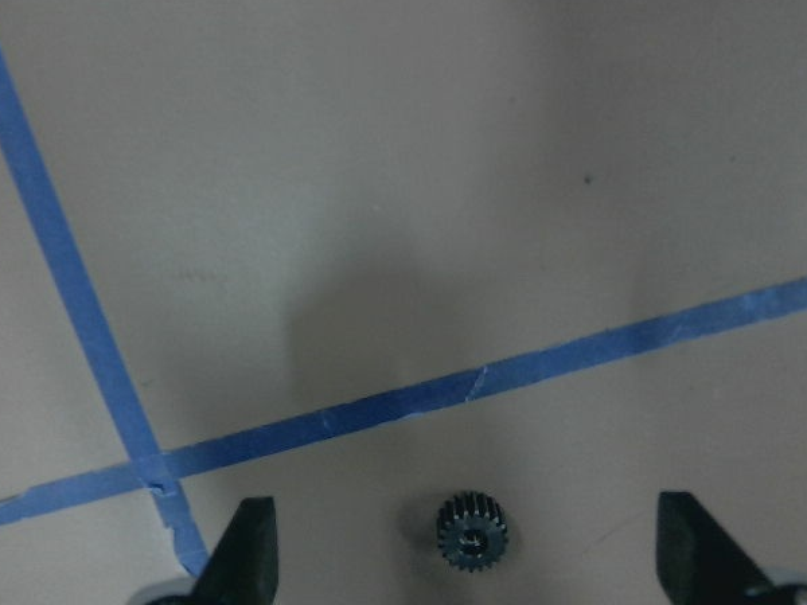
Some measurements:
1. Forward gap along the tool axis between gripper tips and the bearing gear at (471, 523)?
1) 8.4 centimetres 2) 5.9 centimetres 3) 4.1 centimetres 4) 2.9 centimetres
4
